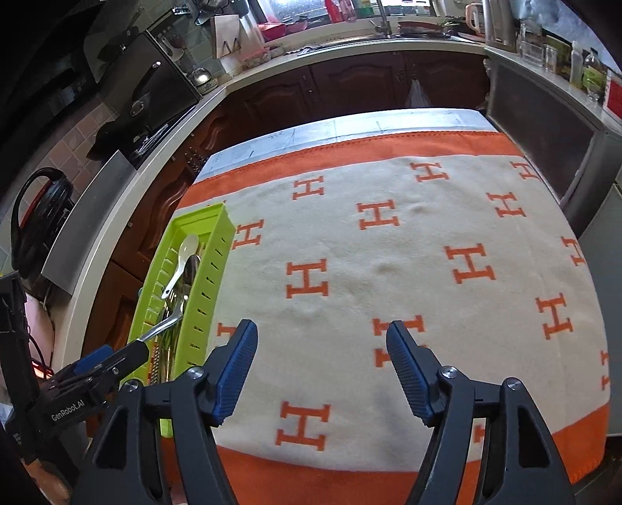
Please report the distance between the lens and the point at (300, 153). 39.7 centimetres
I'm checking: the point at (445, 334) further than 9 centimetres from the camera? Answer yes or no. yes
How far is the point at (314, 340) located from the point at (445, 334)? 12.3 centimetres
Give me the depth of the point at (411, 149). 32.6 centimetres
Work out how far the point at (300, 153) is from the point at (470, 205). 29.9 centimetres
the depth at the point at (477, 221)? 23.4 centimetres
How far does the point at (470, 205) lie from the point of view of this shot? 24.6 centimetres
